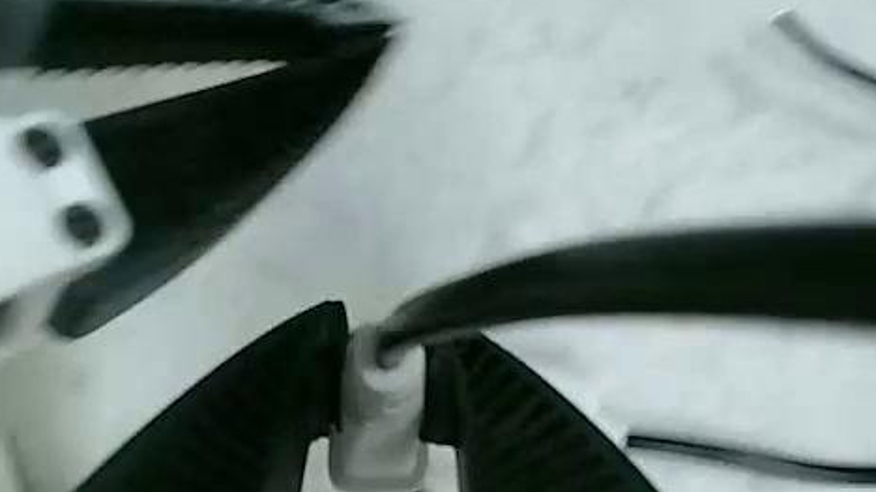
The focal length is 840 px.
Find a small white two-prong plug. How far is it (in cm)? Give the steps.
Location: (373, 423)
Edge pixels: (341, 410), (423, 410)
Size in the image = 423 - 341 = 82 px
Physical size ≈ 1.2 cm
Distance = focal length × physical size / size in the image = 840 × 1.2 / 82 = 12.3 cm
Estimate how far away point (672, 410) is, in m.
0.23
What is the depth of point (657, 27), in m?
0.29
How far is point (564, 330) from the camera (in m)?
0.24
